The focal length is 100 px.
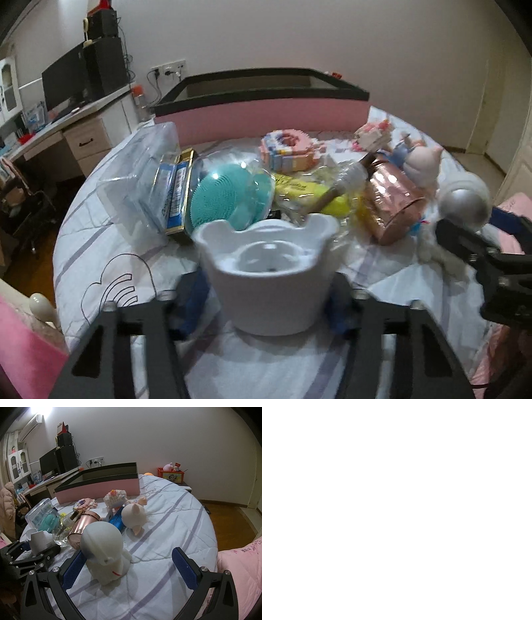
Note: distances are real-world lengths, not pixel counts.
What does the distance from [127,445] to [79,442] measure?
28.14 inches

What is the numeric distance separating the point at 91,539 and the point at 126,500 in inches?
5.26

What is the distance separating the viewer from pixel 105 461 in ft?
4.04

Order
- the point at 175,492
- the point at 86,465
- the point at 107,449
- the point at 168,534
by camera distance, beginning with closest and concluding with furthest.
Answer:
the point at 168,534, the point at 175,492, the point at 107,449, the point at 86,465

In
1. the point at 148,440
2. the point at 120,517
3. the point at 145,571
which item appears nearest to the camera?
the point at 145,571

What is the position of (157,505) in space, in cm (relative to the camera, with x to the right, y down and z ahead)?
(6.1, -3.0, 21.1)

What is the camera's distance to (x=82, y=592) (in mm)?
87

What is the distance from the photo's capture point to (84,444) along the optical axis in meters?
1.05

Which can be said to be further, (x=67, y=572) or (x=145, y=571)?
(x=145, y=571)

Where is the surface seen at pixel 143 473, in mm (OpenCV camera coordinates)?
(201, -647, 1311)

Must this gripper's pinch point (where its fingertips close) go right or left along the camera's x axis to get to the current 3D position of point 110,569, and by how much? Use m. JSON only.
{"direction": "left", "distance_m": 0.019}

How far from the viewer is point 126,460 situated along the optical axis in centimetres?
120.9

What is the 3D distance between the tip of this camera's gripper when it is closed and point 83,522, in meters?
0.07

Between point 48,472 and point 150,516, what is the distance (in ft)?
6.14

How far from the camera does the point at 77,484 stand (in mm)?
252

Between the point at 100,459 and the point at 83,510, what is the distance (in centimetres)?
133.4

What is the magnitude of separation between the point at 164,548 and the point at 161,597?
0.220 feet

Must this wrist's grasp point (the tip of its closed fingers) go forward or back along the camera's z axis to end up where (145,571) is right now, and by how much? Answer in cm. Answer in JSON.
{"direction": "back", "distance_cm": 2.3}

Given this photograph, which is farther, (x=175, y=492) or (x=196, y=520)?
(x=175, y=492)

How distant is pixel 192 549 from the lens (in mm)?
118

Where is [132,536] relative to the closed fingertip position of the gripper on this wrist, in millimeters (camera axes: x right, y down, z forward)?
(4, -10, 25)

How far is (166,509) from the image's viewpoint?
19.8 centimetres

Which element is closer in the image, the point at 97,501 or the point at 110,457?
the point at 97,501

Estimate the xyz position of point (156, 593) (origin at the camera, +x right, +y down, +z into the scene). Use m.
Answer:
(0.030, 0.078, 0.083)

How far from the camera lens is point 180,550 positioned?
9.5 cm

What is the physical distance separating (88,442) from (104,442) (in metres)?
0.25

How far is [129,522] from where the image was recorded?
0.15m
